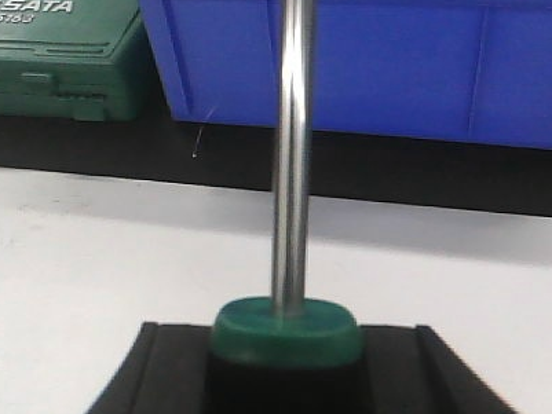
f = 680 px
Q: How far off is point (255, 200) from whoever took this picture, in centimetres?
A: It's 70.4 centimetres away.
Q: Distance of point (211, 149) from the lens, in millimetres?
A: Close to 725 millimetres.
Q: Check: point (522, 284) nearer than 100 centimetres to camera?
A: yep
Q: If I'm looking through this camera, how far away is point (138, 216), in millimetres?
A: That's 701 millimetres.
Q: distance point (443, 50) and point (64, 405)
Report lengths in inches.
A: Around 17.2 inches.
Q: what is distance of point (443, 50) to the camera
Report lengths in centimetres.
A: 60.2 centimetres, roughly.
